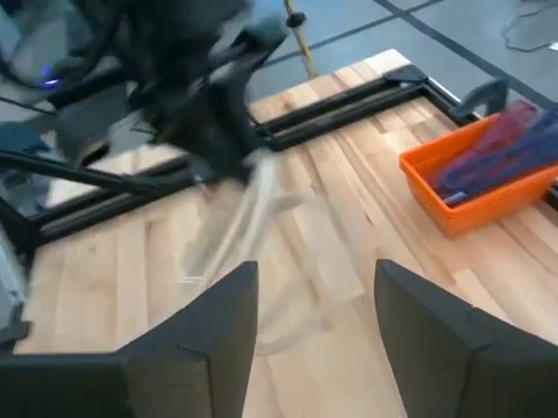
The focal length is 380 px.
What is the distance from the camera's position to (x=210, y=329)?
65 mm

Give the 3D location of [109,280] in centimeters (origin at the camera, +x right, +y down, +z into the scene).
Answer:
(-25.0, 10.6, 55.9)

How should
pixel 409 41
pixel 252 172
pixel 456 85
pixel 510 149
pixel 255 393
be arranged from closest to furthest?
1. pixel 252 172
2. pixel 255 393
3. pixel 510 149
4. pixel 456 85
5. pixel 409 41

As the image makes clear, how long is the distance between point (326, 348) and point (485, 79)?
2075mm

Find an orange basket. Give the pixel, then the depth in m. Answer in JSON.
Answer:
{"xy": [486, 174], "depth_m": 0.442}

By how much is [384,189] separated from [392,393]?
0.28m

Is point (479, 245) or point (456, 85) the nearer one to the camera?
point (479, 245)

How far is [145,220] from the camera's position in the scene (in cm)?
62.6

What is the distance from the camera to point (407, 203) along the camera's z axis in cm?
51.3

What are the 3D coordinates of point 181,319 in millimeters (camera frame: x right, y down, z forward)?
(-18, 20, 69)

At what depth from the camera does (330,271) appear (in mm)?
475

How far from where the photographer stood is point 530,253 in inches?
16.66

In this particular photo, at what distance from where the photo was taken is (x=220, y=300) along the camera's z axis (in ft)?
0.25

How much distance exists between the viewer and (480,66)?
2.07m

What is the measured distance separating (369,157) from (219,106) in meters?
0.38

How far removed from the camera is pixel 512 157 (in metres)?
0.43

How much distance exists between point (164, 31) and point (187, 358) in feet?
0.74

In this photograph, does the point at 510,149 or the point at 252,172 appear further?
the point at 510,149
